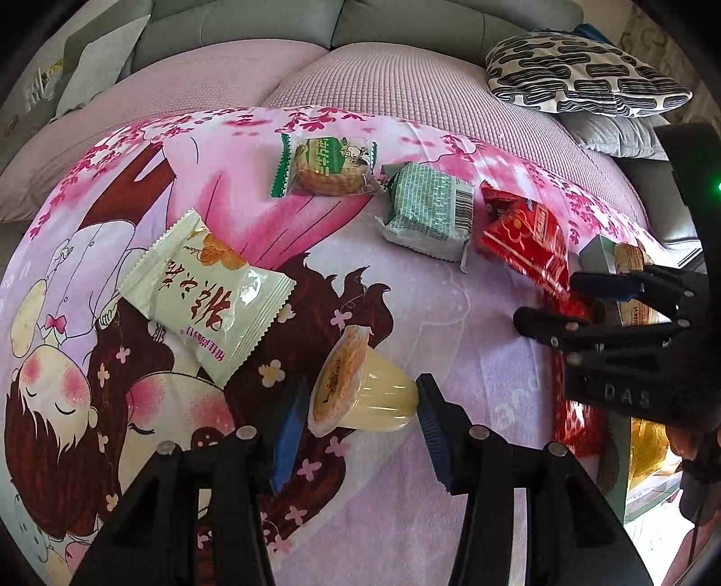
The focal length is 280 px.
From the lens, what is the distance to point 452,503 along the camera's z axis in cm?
10.6

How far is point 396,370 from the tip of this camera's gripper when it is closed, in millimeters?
30

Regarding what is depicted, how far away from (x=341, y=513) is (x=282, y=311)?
0.103 m

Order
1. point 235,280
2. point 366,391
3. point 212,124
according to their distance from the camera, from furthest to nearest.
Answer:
point 212,124
point 235,280
point 366,391

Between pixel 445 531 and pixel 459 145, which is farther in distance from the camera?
pixel 459 145

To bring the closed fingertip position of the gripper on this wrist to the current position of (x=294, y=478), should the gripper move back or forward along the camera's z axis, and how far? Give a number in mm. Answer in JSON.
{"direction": "back", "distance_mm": 24}

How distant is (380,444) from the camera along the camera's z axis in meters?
0.117

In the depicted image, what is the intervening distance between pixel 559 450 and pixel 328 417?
0.259ft

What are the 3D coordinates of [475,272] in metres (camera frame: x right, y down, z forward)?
(0.073, -0.024, 0.162)

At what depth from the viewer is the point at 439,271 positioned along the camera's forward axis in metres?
0.159

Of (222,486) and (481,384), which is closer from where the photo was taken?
(222,486)

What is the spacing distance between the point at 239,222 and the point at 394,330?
0.113 meters

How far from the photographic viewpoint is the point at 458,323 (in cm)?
14.6

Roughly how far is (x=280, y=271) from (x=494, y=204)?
0.504 ft

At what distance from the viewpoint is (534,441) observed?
0.397ft

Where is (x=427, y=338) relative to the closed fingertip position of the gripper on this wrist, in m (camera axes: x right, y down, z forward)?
(0.036, -0.020, 0.010)

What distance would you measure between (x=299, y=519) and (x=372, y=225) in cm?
16.9

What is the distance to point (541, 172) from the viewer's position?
0.237 metres

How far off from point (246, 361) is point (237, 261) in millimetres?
49

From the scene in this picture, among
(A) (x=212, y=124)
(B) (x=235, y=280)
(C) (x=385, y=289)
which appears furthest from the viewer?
(A) (x=212, y=124)

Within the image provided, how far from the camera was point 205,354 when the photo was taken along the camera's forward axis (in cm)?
11.3

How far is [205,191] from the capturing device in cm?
15.8

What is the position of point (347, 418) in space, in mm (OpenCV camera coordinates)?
(-4, 38, 92)

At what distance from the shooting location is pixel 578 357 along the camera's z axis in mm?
81

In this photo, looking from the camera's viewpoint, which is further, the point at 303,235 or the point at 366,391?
the point at 303,235

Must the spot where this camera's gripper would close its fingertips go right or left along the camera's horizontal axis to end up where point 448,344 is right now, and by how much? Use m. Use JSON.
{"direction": "right", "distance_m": 0.047}

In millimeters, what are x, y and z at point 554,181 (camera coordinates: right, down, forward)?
(221, -146, 232)
